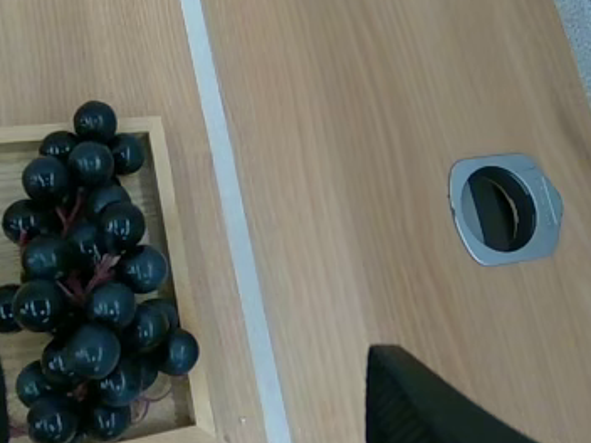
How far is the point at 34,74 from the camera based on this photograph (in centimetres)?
33.3

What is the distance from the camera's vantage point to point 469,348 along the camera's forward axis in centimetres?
38.3

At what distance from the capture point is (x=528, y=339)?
15.67 inches

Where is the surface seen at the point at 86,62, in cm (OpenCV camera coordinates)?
(-11.3, -8.6, 34.3)

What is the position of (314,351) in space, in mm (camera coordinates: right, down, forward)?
(10, 69, 351)

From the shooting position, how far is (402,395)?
0.095 meters

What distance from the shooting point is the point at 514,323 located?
0.398m

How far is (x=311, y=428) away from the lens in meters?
0.341

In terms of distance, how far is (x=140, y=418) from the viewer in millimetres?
300

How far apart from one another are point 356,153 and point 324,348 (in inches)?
4.53

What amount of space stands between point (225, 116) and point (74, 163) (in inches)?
4.16

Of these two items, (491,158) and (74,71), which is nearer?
(74,71)

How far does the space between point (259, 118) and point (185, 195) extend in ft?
0.210

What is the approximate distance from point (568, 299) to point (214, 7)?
28.1cm

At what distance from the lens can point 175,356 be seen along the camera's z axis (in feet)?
0.931

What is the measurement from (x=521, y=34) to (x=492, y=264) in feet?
0.550

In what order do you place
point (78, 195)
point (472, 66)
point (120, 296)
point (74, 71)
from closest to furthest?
point (120, 296)
point (78, 195)
point (74, 71)
point (472, 66)

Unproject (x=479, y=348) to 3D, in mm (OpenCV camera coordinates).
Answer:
(106, 73, 385)

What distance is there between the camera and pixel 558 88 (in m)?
0.452

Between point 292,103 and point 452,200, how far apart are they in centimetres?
11.4

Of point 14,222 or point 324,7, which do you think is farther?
point 324,7

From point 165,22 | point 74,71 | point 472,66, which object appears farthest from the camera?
point 472,66

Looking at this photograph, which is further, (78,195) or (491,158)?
(491,158)
